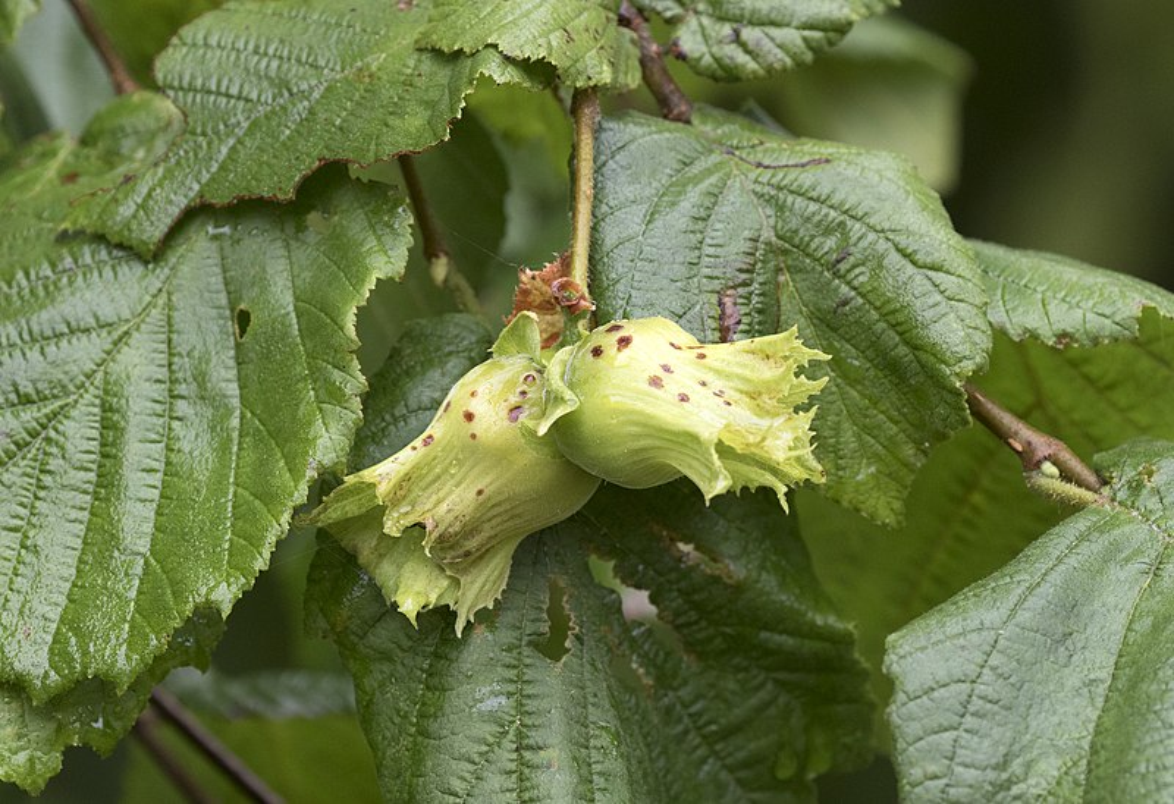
A gripper closing on the green hazelnut husk at (461,487) needs an opening of about 1.6 cm.
Along its longest axis, the hazelnut cluster measures 5.4 cm.
The hazelnut cluster appears at a camera distance of 22.4 cm.
